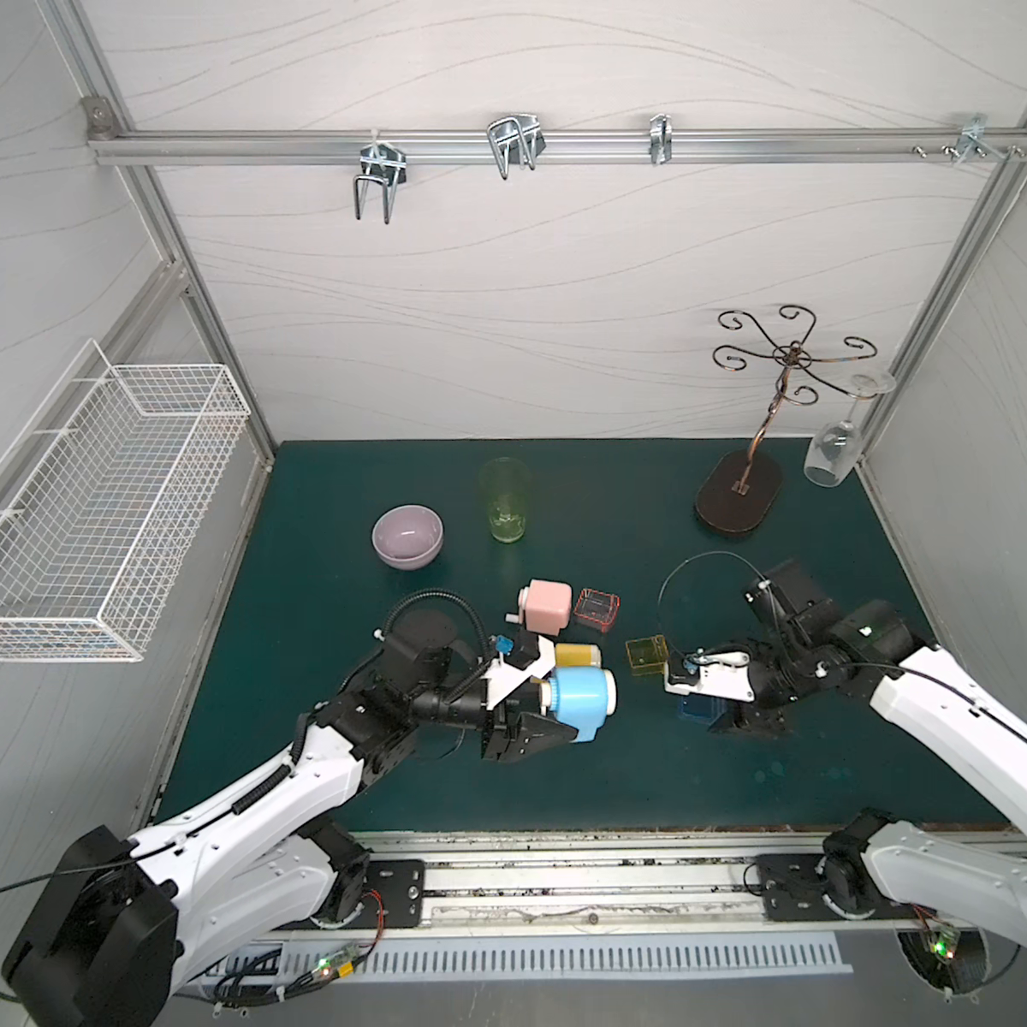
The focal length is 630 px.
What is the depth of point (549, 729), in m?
0.669
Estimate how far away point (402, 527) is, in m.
1.038
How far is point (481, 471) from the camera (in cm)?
100.9
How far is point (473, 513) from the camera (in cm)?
106.2
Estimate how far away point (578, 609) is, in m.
0.980
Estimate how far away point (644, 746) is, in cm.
88.0
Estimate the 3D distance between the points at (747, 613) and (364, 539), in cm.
62.0
